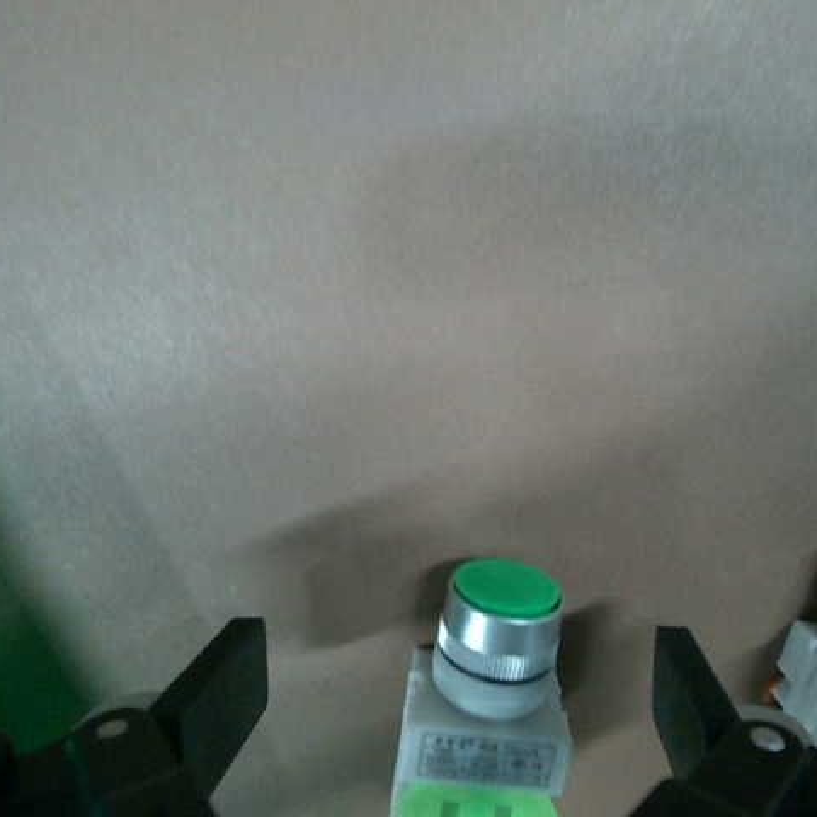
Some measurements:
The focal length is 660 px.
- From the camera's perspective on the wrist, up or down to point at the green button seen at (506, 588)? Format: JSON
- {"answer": "up"}
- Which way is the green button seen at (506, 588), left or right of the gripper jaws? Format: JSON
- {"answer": "right"}
